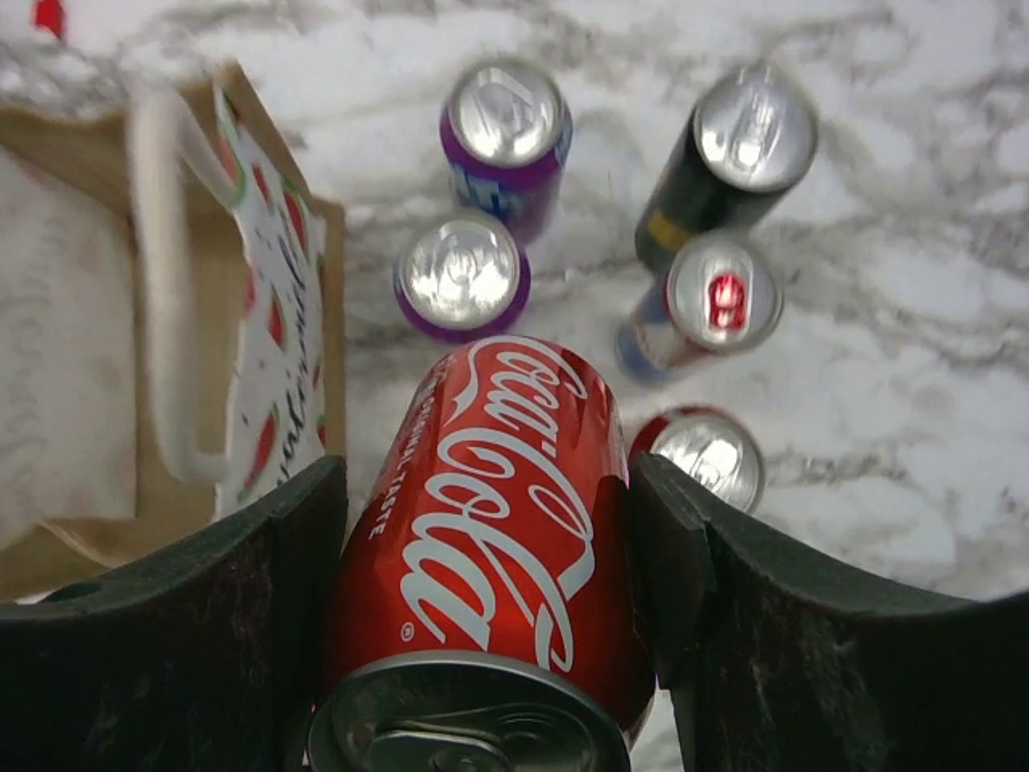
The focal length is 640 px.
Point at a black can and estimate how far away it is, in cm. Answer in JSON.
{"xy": [745, 148], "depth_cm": 26.0}
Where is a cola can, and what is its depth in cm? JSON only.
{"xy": [487, 650], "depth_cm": 9.4}
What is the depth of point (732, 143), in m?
0.261
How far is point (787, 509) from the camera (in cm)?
38.7
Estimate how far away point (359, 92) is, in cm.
41.4
